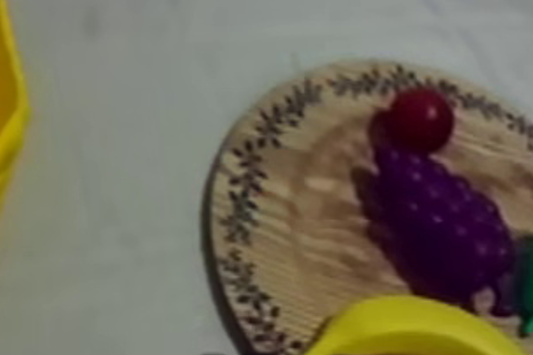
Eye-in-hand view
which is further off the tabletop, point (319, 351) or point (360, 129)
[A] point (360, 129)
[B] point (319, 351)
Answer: B
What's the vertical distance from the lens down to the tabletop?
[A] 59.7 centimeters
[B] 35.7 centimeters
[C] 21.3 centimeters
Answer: B
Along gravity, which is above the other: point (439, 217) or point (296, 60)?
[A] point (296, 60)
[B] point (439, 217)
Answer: B
